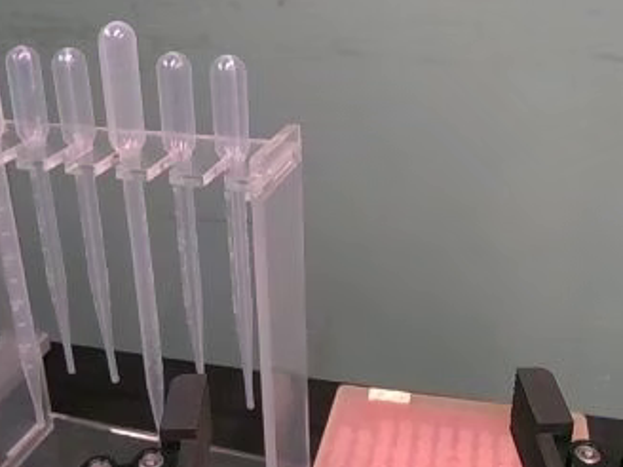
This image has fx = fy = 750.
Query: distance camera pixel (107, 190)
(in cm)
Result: 76.9 cm, roughly.
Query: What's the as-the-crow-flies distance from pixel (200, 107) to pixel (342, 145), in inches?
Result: Straight line: 5.6 in.
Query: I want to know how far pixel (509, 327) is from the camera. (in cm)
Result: Maybe 74.2 cm.
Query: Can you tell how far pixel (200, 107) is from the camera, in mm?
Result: Around 715 mm.
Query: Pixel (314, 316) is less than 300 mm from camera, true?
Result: No.
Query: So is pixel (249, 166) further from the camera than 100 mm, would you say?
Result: Yes.
